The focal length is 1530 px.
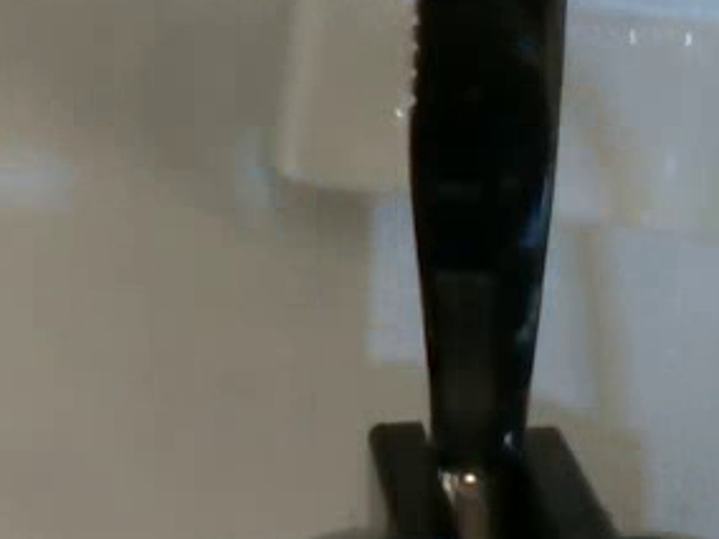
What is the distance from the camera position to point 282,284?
0.25 m

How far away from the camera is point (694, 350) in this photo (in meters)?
0.25

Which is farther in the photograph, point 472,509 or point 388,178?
point 388,178

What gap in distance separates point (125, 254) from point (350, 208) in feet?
0.12

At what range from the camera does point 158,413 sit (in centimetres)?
25.0

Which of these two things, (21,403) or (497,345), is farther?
(21,403)

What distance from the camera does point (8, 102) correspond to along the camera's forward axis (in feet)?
0.79

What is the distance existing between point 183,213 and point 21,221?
27 millimetres

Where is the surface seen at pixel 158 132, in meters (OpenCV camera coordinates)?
(-0.032, -0.022, 0.242)

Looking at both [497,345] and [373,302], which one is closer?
[497,345]

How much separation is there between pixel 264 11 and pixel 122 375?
0.06 m

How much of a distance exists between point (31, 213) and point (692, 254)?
0.10m

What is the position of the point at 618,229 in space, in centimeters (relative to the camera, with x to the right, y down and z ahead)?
(4.0, -0.6, 24.5)

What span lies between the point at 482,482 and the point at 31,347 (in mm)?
102

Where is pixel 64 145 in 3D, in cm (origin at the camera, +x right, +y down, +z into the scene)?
(-4.7, -2.0, 24.2)

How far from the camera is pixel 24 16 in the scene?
23.8cm

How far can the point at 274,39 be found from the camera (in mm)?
239

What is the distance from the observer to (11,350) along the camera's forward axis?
0.25m

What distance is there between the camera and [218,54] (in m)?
0.24

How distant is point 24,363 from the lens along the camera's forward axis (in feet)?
0.82
